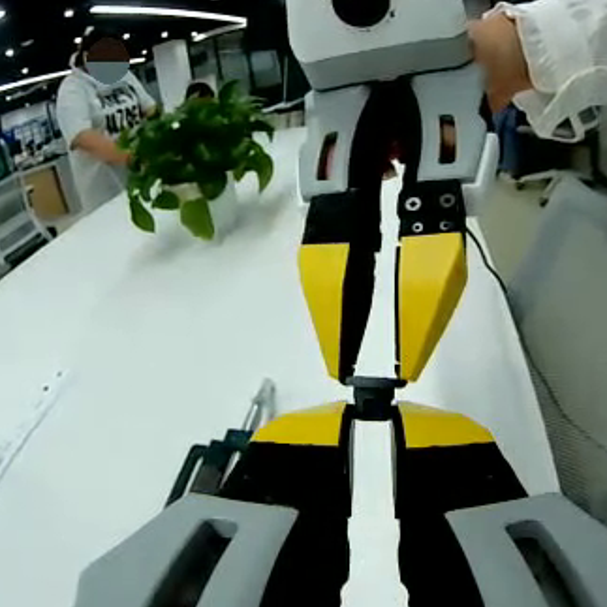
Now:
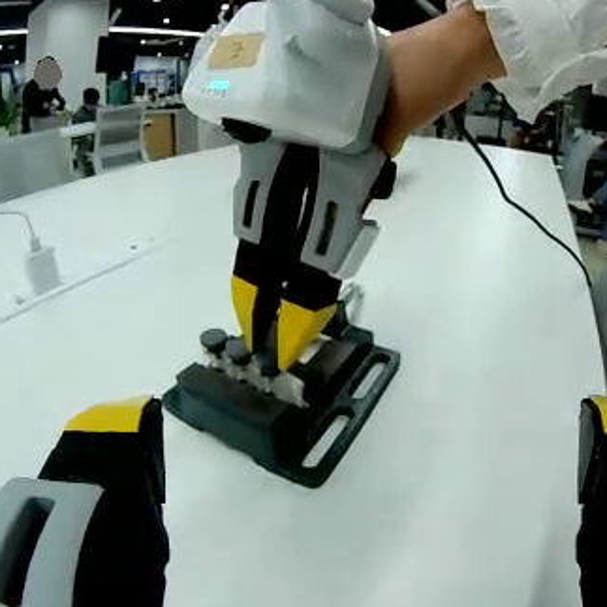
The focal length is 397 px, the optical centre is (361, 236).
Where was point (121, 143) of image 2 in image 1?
[11, 219]
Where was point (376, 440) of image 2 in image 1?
hidden
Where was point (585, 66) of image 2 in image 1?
moved
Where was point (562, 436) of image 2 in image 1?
hidden
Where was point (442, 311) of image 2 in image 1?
hidden
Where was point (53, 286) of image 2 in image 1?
out of view
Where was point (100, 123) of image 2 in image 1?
out of view
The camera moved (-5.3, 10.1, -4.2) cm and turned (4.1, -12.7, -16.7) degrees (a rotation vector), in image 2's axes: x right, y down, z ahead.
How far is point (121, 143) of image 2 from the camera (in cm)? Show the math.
Same point in image 1: (11, 219)
Lens distortion: too large to triangulate
Depth ≈ 266.0 cm
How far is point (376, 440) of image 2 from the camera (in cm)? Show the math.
Same point in image 1: hidden, so can't triangulate
Depth ≈ 24.4 cm
